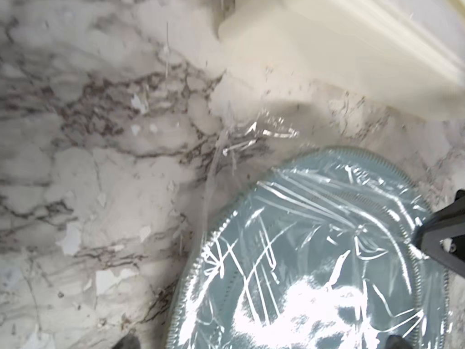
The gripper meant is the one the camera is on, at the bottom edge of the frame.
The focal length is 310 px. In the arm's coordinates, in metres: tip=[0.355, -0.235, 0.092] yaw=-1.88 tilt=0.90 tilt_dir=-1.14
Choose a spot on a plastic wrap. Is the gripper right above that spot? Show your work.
Plastic wrap: at (305, 278)
Going straight down, the gripper lands at: (150, 294)
Offset right in the image ≈ 0.091 m
Offset up in the image ≈ -0.002 m
Image right, in the arm's axes = (cos(yaw), sin(yaw)) = (cos(-1.88), sin(-1.88)) = (-0.304, -0.953)
Image up, in the arm's axes = (-sin(yaw), cos(yaw)) = (0.953, -0.304)
Move = offset right · image right + offset up · image up = 0.091 · (-0.304, -0.953) + (-0.002) · (0.953, -0.304) = (-0.030, -0.086) m
Target = tip + move = (0.355, -0.235) + (-0.030, -0.086) = (0.325, -0.321) m
Length of the move = √((-0.030)² + (-0.086)²) = 0.091 m
Lined up (within 0.02 m)? 0.091 ≥ 0.02, so no
